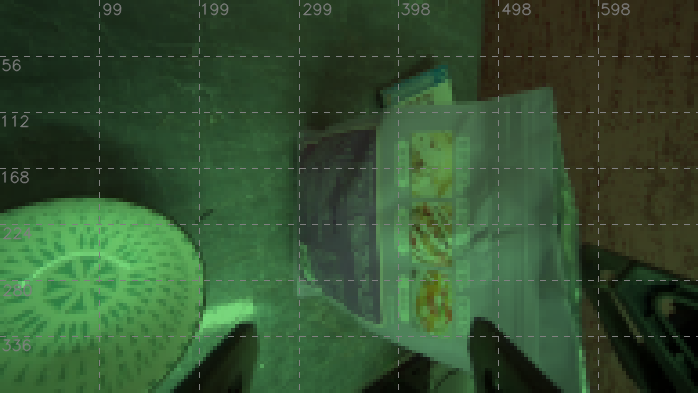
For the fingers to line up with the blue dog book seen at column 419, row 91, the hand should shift 86 millimetres to the right.
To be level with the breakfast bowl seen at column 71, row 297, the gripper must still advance 59 millimetres.
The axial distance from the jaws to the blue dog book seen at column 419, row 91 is 361 millimetres.
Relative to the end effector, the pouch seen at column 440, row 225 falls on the right.
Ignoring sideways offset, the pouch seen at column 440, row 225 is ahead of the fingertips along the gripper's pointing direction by 81 millimetres.
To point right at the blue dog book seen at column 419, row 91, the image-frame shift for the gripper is up.
